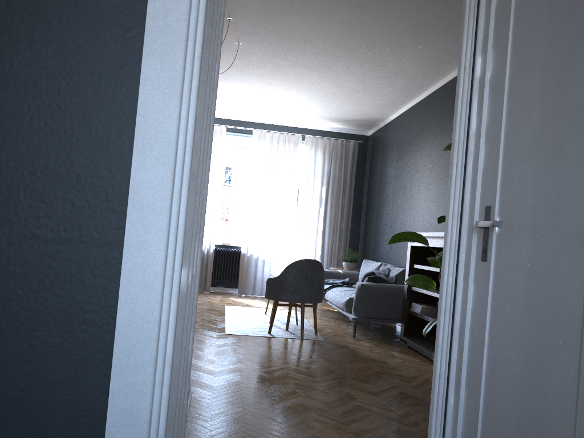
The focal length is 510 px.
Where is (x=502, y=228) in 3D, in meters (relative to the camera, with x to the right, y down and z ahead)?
(0.75, 0.01, 1.80)

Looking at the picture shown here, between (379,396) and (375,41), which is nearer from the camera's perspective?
(379,396)

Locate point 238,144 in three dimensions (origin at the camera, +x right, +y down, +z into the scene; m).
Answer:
(-0.94, -1.45, 8.85)

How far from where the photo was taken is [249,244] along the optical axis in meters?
8.42

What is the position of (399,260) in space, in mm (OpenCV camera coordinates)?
(1450, 456, 6821)

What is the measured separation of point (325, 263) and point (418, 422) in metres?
5.76

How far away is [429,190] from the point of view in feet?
19.8

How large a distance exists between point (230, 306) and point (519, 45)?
5.66 metres

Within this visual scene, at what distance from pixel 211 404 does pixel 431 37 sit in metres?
3.80

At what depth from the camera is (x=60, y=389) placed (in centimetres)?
94

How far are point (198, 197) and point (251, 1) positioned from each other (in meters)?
3.08

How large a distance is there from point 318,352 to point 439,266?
1788mm

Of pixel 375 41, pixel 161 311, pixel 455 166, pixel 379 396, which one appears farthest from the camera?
pixel 375 41

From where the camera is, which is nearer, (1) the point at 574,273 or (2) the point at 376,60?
(1) the point at 574,273

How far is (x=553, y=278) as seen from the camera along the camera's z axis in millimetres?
1499

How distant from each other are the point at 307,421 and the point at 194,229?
4.73 feet

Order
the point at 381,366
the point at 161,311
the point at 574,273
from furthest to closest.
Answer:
1. the point at 381,366
2. the point at 574,273
3. the point at 161,311

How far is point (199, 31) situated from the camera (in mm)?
983

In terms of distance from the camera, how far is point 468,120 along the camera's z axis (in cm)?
203

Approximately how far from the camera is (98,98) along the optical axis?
37.7 inches

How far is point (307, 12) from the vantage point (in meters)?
4.47

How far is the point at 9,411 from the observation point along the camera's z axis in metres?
0.93

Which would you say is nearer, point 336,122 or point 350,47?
point 350,47
